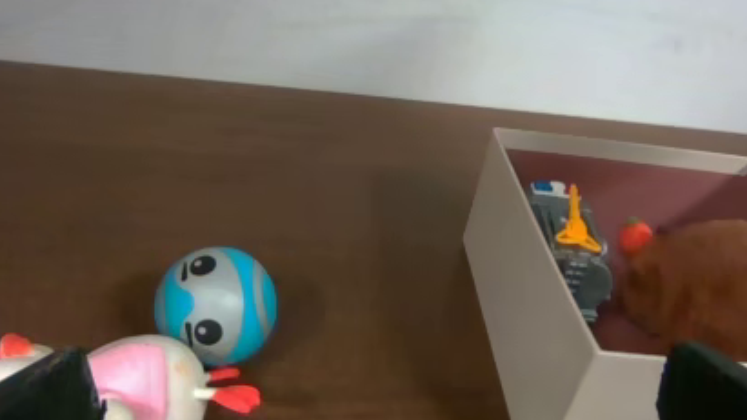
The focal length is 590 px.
the blue toy forward distance from tips along the gripper's pointing direction (millimeters): 144
the blue toy left or right of hand: left
